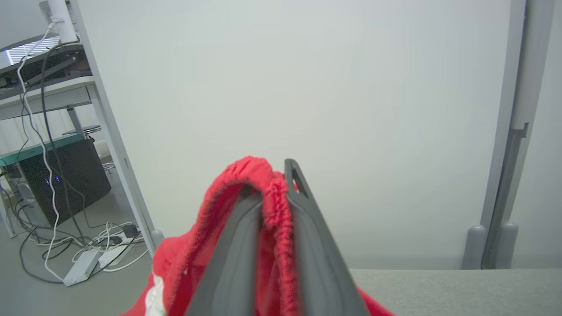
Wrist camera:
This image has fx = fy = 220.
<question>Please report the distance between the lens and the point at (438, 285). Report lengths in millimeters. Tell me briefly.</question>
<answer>The distance between the lens and the point at (438, 285) is 294 mm.</answer>
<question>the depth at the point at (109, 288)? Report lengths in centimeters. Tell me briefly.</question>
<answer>The camera is separated from the point at (109, 288) by 80.4 cm.</answer>
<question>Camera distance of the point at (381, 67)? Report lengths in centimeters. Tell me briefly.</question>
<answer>In camera coordinates, the point at (381, 67) has a depth of 45.8 cm.</answer>
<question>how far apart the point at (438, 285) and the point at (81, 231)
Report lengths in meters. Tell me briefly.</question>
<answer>The distance separating the point at (438, 285) and the point at (81, 231) is roughly 1.605 m.</answer>
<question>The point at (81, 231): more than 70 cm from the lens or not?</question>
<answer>yes</answer>
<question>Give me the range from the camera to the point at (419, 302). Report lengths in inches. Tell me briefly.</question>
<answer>The distance between the lens and the point at (419, 302) is 10.7 in.</answer>
